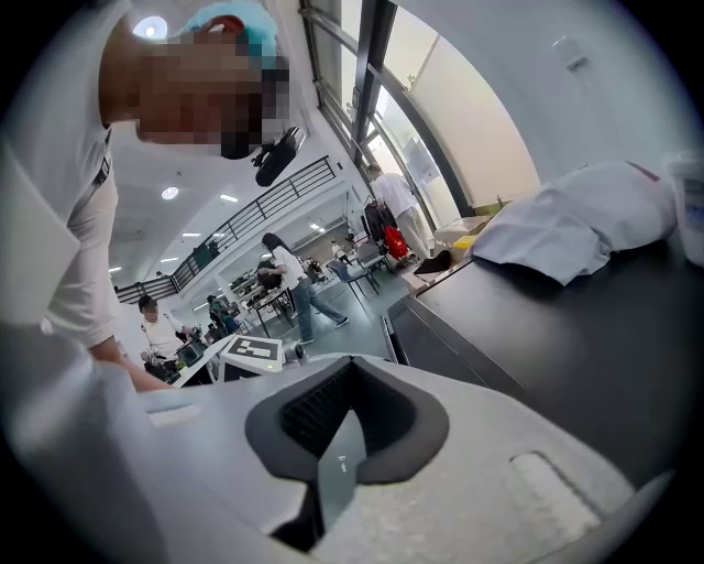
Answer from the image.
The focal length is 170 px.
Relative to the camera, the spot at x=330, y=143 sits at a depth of 3.35 m.
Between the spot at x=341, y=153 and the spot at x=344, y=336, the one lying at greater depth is the spot at x=341, y=153.
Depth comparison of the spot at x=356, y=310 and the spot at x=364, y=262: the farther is the spot at x=364, y=262.
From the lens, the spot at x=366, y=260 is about 3.10 m away.
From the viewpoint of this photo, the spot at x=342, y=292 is 3.73 m away.
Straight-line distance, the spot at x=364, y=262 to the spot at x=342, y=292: 1.00 m.
